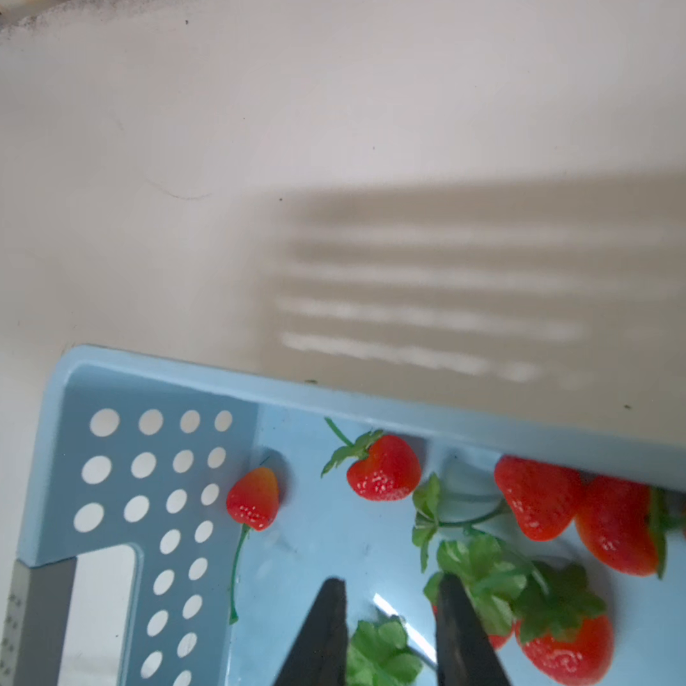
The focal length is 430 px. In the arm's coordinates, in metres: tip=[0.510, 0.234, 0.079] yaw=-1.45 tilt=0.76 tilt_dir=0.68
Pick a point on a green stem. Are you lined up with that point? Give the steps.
Green stem: pixel (234, 617)
Where the gripper would land if it went straight down: (455, 546)
Gap right in the picture ≈ -0.103 m
Gap up in the picture ≈ -0.040 m
Picture right, in the arm's axes = (cos(yaw), sin(yaw)) = (cos(-1.45), sin(-1.45)) = (0.121, -0.993)
Picture up, in the arm's axes = (-sin(yaw), cos(yaw)) = (0.993, 0.121)
Move = gap right × picture right + gap up × picture up = -0.103 × (0.121, -0.993) + (-0.040) × (0.993, 0.121) = (-0.052, 0.097) m
Goal = tip + move = (0.510, 0.234) + (-0.052, 0.097) = (0.458, 0.331) m
Distance to move = √((-0.052)² + 0.097²) = 0.110 m
Lined up (within 0.02 m)? 0.110 ≥ 0.02, so no
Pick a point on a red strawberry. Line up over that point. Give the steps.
Red strawberry: pixel (541, 489)
Where the gripper would land if it went straight down: (455, 546)
Gap right in the picture ≈ 0.030 m
Gap up in the picture ≈ 0.022 m
Picture right, in the arm's axes = (cos(yaw), sin(yaw)) = (cos(-1.45), sin(-1.45)) = (0.121, -0.993)
Picture up, in the arm's axes = (-sin(yaw), cos(yaw)) = (0.993, 0.121)
Move = gap right × picture right + gap up × picture up = 0.030 × (0.121, -0.993) + 0.022 × (0.993, 0.121) = (0.025, -0.027) m
Goal = tip + move = (0.510, 0.234) + (0.025, -0.027) = (0.535, 0.207) m
Distance to move = √(0.025² + (-0.027)²) = 0.037 m
Already lined up (within 0.02 m)? 0.037 ≥ 0.02, so no
